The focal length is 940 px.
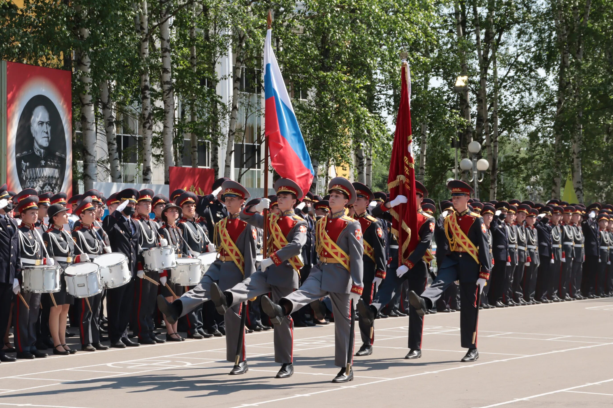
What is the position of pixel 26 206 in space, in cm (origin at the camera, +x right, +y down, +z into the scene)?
(-371, 3, 1240)

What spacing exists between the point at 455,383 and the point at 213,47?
73.7 feet

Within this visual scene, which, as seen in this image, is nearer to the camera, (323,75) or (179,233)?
(179,233)

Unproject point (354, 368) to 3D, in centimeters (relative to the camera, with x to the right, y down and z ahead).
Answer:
(56, 194, 1102)

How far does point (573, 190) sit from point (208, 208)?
22374mm

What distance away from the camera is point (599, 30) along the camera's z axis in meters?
36.5

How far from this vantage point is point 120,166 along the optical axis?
1588 inches

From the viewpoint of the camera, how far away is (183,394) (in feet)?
30.5

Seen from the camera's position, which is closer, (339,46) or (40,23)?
(40,23)

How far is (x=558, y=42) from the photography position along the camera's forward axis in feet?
127

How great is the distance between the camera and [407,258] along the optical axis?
12.0 m

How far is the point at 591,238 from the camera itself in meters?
24.2

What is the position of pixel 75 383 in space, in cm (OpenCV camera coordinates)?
(-248, 193, 1009)

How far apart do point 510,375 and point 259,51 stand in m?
20.2

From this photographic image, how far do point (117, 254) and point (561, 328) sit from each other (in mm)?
7735

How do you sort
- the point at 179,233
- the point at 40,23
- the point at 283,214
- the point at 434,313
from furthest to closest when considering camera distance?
the point at 40,23 → the point at 434,313 → the point at 179,233 → the point at 283,214

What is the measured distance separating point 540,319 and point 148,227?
7869mm

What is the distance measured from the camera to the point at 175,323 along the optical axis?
14610 mm

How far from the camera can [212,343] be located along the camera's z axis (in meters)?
13.8

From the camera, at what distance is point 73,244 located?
1290 centimetres

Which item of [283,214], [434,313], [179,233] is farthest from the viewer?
[434,313]

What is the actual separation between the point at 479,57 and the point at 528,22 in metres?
3.05
